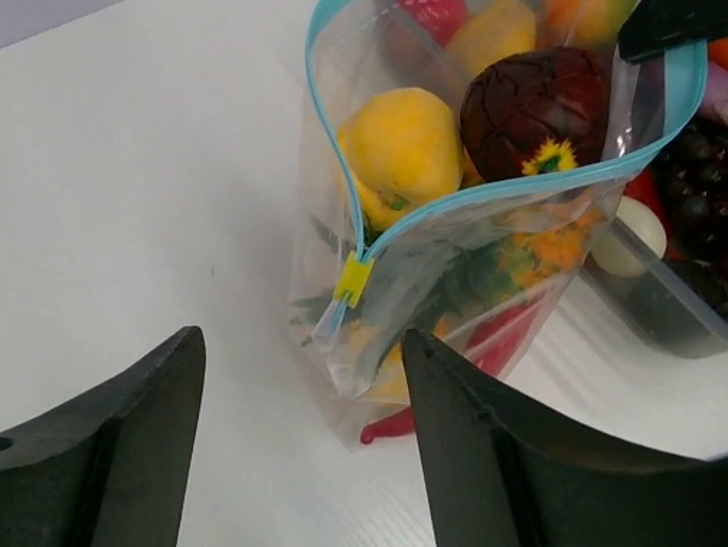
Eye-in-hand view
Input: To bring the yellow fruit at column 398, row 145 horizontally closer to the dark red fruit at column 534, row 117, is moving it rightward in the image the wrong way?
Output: No.
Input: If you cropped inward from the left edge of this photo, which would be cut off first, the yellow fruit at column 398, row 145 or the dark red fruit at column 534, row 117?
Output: The yellow fruit.
